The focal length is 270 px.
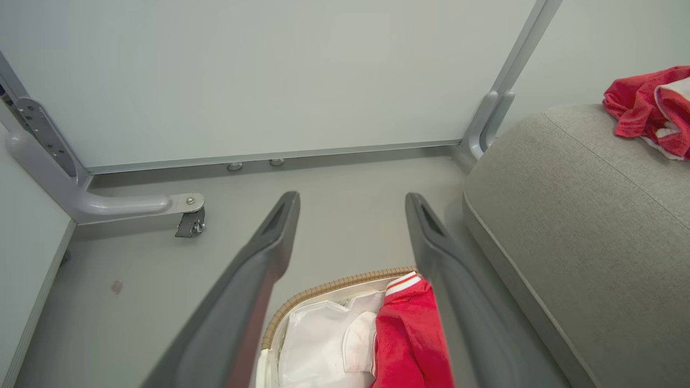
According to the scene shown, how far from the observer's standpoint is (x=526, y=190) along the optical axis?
1.380ft

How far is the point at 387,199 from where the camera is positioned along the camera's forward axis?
2.231 feet

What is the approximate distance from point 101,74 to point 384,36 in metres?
0.498

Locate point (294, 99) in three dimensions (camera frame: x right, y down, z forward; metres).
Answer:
(-0.109, -0.180, 0.546)

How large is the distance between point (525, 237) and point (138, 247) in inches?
27.89

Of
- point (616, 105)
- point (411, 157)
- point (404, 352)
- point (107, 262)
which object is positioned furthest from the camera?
point (411, 157)

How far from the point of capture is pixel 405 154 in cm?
82.2

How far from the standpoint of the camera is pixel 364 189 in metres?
0.693

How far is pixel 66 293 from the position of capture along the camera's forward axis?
0.419 m

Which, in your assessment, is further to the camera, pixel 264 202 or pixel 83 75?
pixel 264 202

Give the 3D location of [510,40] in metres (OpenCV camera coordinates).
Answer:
(0.385, -0.341, 0.600)

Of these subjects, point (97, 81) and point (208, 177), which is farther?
point (208, 177)

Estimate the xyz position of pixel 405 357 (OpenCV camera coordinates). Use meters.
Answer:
(0.072, 0.210, 0.313)

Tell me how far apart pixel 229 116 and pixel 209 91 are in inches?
2.34

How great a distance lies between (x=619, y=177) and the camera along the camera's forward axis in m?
0.328

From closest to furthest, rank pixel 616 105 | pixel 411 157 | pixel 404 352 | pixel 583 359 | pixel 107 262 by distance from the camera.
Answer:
pixel 404 352 → pixel 583 359 → pixel 616 105 → pixel 107 262 → pixel 411 157

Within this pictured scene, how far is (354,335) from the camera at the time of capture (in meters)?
0.388

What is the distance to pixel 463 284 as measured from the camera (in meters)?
0.065

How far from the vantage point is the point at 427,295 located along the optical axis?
36.0cm

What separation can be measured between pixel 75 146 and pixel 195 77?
276mm

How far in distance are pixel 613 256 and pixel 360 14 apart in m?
0.530

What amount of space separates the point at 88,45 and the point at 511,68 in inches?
34.35

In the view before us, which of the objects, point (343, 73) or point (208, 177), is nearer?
point (343, 73)
